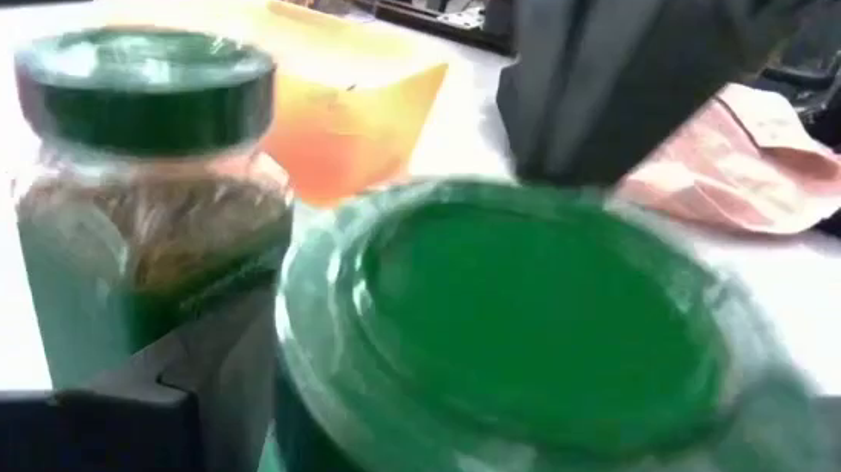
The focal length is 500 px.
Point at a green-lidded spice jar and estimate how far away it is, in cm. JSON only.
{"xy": [155, 206], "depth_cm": 7.8}
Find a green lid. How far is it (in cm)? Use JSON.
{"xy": [138, 91], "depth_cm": 7.1}
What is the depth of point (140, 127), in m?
0.073
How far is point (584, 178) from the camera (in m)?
0.069
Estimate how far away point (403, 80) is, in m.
0.246
